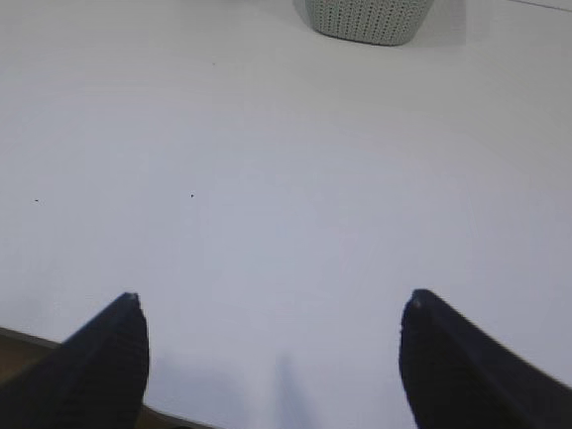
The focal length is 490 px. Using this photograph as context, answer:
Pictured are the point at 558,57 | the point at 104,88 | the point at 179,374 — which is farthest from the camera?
the point at 558,57

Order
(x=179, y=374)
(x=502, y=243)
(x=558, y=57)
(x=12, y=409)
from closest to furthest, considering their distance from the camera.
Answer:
(x=12, y=409) < (x=179, y=374) < (x=502, y=243) < (x=558, y=57)

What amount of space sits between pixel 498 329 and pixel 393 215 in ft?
0.38

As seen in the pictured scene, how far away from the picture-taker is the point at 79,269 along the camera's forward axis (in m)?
0.36

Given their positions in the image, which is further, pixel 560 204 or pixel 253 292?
pixel 560 204

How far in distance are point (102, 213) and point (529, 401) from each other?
0.36 meters

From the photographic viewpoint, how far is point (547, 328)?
35.9cm

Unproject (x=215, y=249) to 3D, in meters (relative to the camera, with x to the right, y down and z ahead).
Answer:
(-0.055, 0.027, 0.377)

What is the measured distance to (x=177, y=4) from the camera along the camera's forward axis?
57.3 cm

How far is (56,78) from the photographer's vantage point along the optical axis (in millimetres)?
480

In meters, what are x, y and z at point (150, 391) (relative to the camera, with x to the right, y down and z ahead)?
(-0.086, 0.112, 0.312)

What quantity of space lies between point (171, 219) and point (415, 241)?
0.20m

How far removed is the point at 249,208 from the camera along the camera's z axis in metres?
0.40

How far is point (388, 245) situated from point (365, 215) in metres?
0.03

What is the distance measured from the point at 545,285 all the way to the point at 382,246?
4.95 inches

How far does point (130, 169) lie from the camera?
418 mm

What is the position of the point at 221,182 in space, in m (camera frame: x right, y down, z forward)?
(-0.055, -0.027, 0.416)

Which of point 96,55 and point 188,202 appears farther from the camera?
point 96,55

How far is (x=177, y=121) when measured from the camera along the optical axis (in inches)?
18.00

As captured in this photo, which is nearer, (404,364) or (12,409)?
(12,409)

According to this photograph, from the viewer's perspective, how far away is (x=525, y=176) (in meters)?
0.45

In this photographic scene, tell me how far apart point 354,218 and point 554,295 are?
0.16m

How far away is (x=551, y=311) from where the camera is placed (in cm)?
36.7
